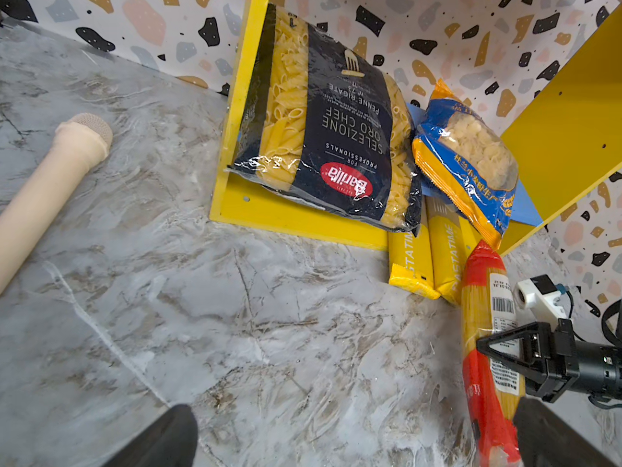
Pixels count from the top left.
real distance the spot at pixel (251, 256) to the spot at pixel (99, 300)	0.159 m
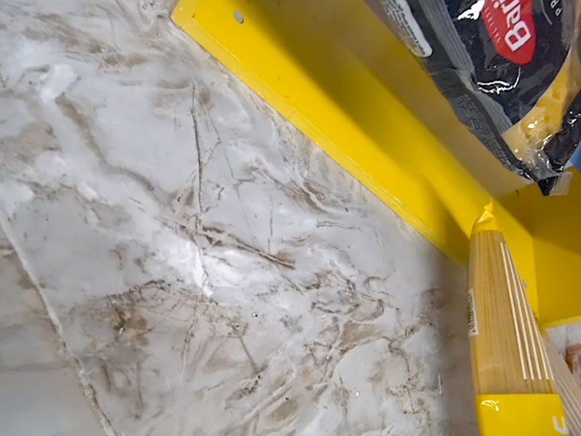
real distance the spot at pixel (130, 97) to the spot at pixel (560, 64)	0.247 m
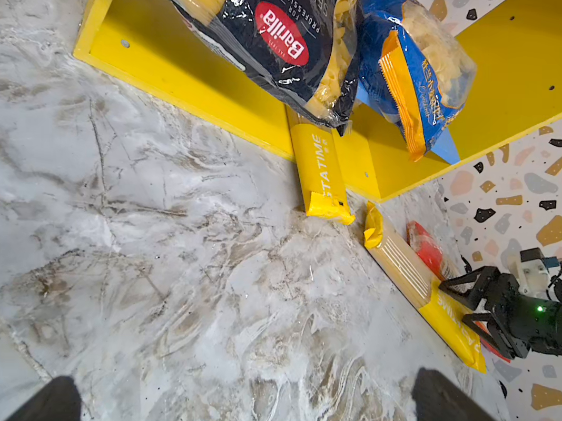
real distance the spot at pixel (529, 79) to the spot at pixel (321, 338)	0.419 m
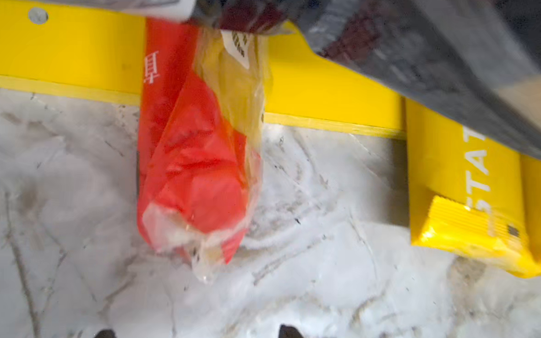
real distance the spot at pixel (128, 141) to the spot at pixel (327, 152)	0.126 m
